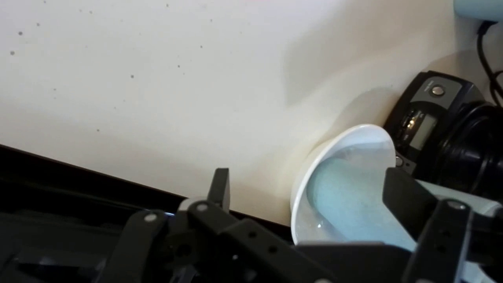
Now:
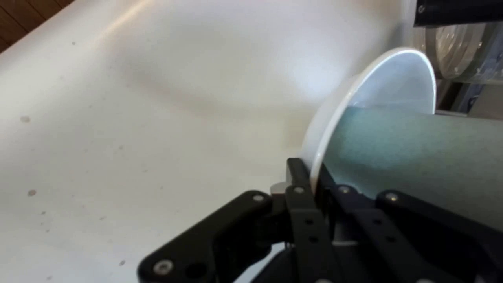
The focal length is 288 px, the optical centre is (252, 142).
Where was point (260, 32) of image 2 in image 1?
out of view
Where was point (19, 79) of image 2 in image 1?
out of view
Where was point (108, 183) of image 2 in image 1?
out of view
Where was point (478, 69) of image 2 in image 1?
out of view
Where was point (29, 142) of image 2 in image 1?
out of view
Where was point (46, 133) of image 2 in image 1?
out of view
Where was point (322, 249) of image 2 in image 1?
on the gripper
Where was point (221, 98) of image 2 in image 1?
out of view
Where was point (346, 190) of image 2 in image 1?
on the gripper
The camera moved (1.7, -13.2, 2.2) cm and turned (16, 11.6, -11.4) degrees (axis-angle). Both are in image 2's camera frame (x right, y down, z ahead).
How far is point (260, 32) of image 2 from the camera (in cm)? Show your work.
Match in image 1: out of view, so can't triangulate
Estimated depth ≈ 17.8 cm
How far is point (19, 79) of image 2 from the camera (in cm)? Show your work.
Match in image 1: out of view, so can't triangulate
Estimated depth ≈ 11.1 cm
